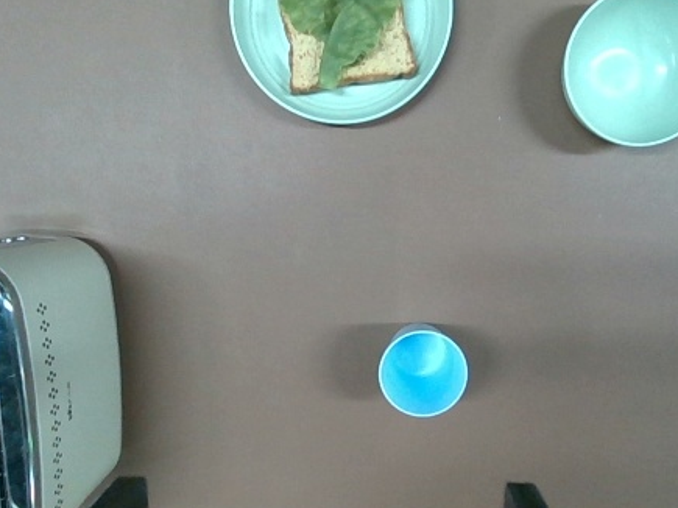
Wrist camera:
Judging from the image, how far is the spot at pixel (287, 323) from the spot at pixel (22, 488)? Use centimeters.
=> 26.4cm
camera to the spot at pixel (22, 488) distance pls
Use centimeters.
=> 45.0cm
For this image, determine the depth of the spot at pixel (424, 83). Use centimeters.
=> 56.1cm
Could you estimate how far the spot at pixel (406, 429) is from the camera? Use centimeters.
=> 60.8cm
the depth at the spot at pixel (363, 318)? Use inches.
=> 23.6in
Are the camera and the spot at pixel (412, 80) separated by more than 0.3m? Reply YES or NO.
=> YES
